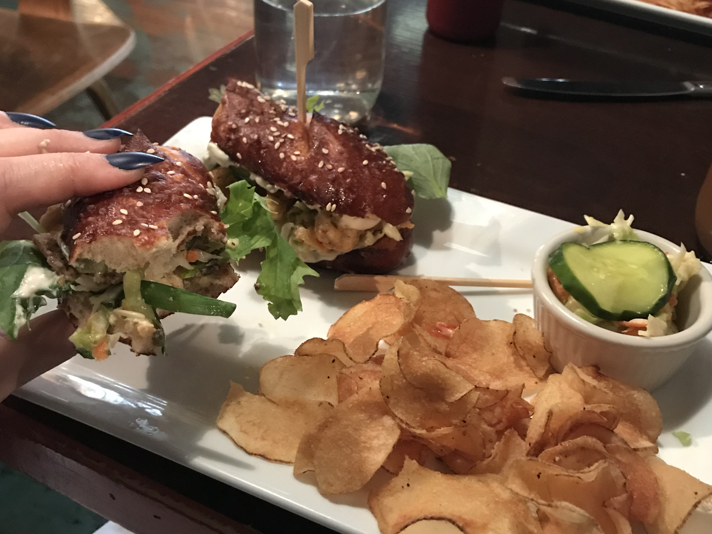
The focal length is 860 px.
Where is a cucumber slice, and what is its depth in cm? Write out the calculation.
Position in the image: (616, 277)
Edge pixels: (549, 265), (671, 287)
Apparent size = sqrt((671 - 549)**2 + (287 - 265)**2) = 124 px
True size ~ 4.9 cm
Distance from the camera = focal length * true size / apparent size = 860 * 4.9 / 124 = 34.0 cm
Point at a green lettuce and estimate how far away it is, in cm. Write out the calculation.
Position in the image: (276, 249)
Edge pixels: (231, 184), (296, 311)
Apparent size = sqrt((296 - 231)**2 + (311 - 184)**2) = 143 px
True size ~ 6.0 cm
Distance from the camera = focal length * true size / apparent size = 860 * 6.0 / 143 = 36.1 cm
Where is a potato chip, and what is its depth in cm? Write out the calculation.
Position in the image: (268, 422)
Edge pixels: (219, 419), (324, 416)
Apparent size = sqrt((324 - 219)**2 + (419 - 416)**2) = 105 px
True size ~ 4.0 cm
Distance from the camera = focal length * true size / apparent size = 860 * 4.0 / 105 = 32.8 cm
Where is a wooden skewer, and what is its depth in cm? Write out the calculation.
Position in the image: (391, 281)
Edge pixels: (334, 281), (531, 281)
Apparent size = 531 - 334 = 197 px
True size ~ 9.2 cm
Distance from the camera = focal length * true size / apparent size = 860 * 9.2 / 197 = 40.2 cm
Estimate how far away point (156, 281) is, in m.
0.320
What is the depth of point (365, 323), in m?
0.361
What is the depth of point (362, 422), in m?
0.319
